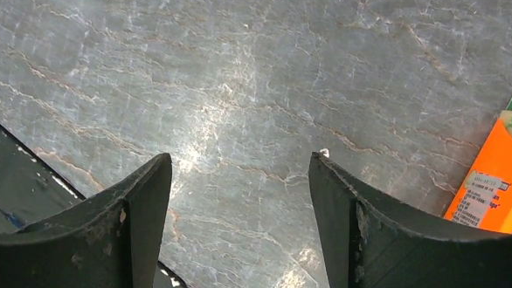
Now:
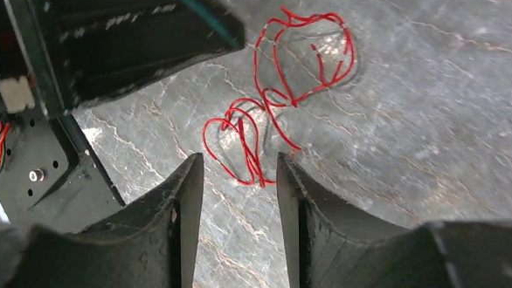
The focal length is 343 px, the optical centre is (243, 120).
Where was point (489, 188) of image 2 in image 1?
[197, 8]
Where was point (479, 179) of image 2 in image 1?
[191, 5]
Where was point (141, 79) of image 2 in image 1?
moved
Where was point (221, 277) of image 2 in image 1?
[80, 143]
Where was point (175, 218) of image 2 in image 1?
on the gripper
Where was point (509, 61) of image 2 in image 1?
out of view
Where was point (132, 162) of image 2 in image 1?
[3, 95]
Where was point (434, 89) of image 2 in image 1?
out of view
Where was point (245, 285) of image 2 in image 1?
[95, 139]
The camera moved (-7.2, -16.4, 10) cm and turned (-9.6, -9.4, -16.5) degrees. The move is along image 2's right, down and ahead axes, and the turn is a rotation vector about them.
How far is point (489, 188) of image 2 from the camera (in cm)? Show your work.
In image 1: (197, 8)
Lens distortion: small
With the camera's turn undone = (197, 8) rotated by (9.6, 9.4, 16.5) degrees = (296, -60)
Parallax in y = -60 - 188 = -248 px
Pixels from centre = -60 - 120 = -180 px
Depth = (focal length * move down - pixels from centre * move ahead) / parallax = (343 * (-16.4) - (-180) * 10) / (-248) = (-5625.2 - (-1800)) / (-248) = -3825.2 / (-248) = 15.4 cm
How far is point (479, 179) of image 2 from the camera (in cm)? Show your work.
In image 1: (191, 5)
Lens distortion: small
With the camera's turn undone = (191, 5) rotated by (9.6, 9.4, 16.5) degrees = (291, -65)
Parallax in y = -65 - 179 = -244 px
Pixels from centre = -65 - 120 = -185 px
Depth = (focal length * move down - pixels from centre * move ahead) / parallax = (343 * (-16.4) - (-185) * 10) / (-244) = (-5625.2 - (-1850)) / (-244) = -3775.2 / (-244) = 15.5 cm
